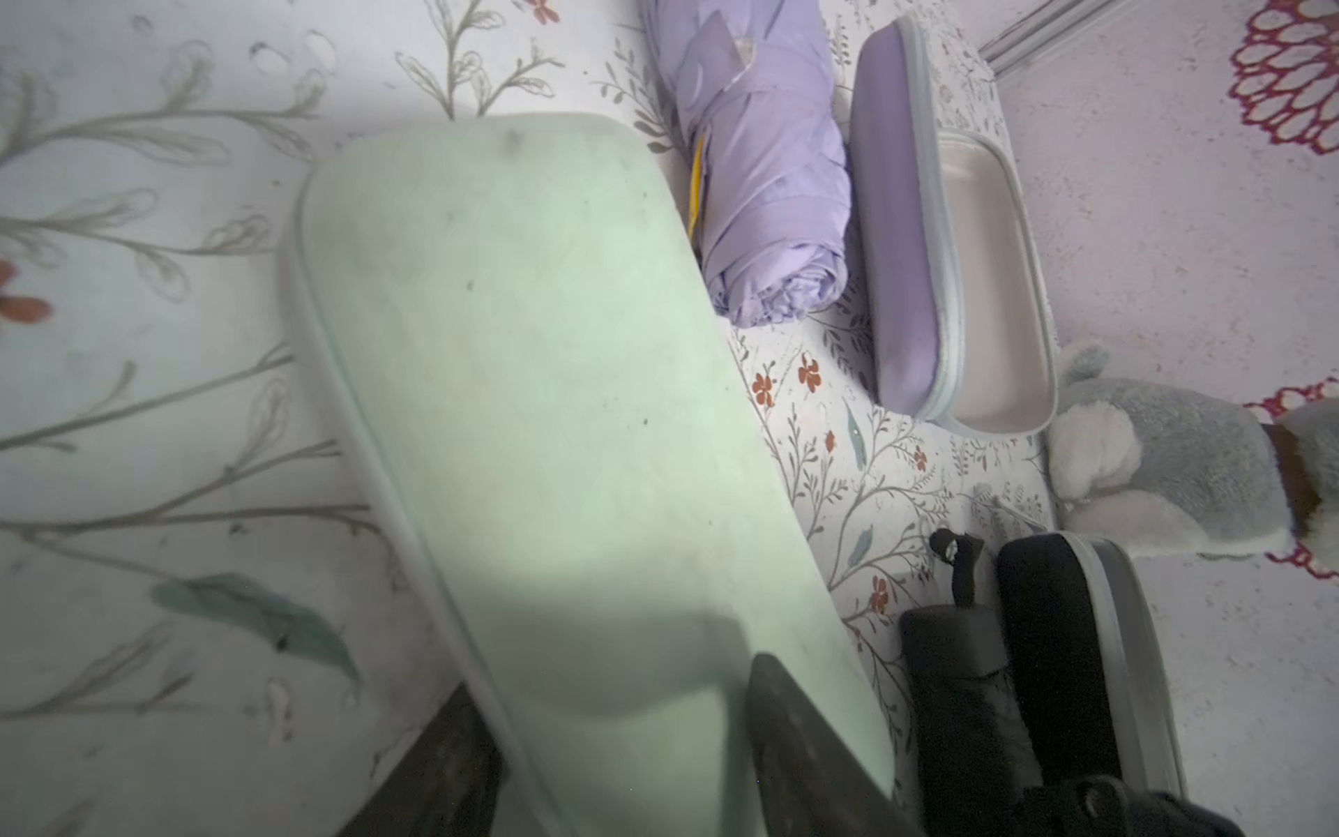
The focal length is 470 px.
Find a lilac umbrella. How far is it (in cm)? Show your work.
Position in the image: (741, 54)
Opposite edges: (703, 163), (838, 131)
Apparent size = √((838 − 703)² + (163 − 131)²) = 139 px
Actual size ≈ 4.4 cm
Distance from the camera = focal length × actual size / apparent size = 470 × 4.4 / 139 = 14.9 cm
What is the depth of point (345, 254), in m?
0.075
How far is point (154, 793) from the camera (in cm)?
6.9
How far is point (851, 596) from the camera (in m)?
0.192
